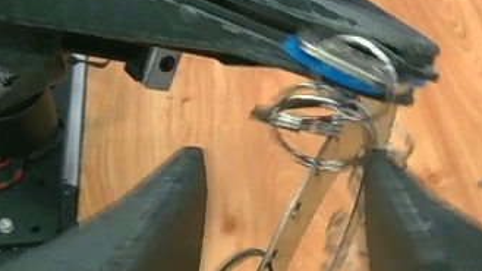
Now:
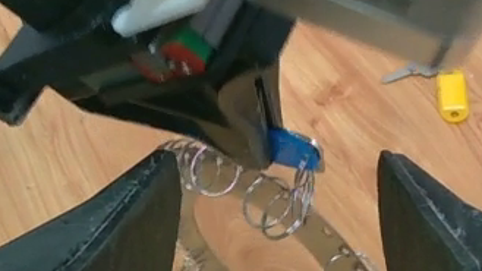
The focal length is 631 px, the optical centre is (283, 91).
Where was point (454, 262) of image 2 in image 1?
on the gripper
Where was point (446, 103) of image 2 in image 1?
out of view
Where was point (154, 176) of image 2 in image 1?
on the gripper
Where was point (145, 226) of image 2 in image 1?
on the gripper
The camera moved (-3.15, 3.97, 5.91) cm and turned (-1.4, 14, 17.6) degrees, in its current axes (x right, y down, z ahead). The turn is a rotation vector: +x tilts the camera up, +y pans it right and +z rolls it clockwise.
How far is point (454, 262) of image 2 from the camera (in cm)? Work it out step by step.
Match in image 1: it moves with the camera, so can't triangulate
Depth by eye: about 8.4 cm
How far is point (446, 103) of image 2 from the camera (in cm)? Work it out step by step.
Match in image 1: out of view, so can't triangulate
Depth by eye: about 47.9 cm
